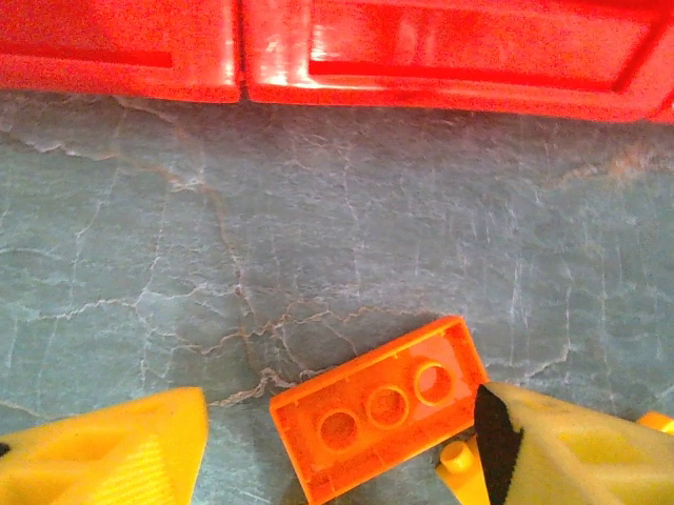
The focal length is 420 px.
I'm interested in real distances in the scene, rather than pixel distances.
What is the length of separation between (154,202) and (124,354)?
1.87 inches

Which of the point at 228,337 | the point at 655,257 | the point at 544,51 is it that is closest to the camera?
the point at 544,51

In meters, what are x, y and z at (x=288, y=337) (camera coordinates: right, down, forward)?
(-0.014, 0.027, 0.133)

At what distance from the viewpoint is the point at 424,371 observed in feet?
0.418

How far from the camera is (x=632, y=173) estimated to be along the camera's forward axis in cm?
15.6

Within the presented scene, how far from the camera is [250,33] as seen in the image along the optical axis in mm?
93

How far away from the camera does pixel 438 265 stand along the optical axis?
142 millimetres

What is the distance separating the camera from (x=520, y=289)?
146 mm

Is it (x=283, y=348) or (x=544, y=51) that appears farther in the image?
(x=283, y=348)

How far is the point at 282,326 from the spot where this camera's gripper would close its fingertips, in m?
0.044

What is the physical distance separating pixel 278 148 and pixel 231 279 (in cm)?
4.5

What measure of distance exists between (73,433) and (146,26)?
0.086 meters

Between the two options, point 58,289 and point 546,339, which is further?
point 546,339

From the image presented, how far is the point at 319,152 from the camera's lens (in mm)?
138

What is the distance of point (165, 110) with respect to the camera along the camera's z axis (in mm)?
132

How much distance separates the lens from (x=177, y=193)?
13.1 cm

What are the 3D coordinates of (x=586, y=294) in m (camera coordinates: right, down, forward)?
(0.092, 0.015, 0.150)

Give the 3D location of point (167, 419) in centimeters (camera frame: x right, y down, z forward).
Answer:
(-3.1, 3.1, 7.7)

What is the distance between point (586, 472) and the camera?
57 mm

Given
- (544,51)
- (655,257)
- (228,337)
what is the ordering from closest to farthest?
1. (544,51)
2. (228,337)
3. (655,257)

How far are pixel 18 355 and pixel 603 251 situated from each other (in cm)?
19.8

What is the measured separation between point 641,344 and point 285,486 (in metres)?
0.137

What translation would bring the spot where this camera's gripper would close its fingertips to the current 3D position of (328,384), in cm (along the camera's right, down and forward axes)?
(-0.2, 0.3, 2.6)

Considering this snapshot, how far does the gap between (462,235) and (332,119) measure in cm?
6.0

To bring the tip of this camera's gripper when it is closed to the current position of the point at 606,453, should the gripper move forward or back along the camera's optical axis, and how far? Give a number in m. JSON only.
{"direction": "back", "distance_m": 0.024}

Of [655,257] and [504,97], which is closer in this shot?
[504,97]

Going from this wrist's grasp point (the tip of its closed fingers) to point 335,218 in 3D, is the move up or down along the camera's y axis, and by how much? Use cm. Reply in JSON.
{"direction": "up", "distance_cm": 4.6}
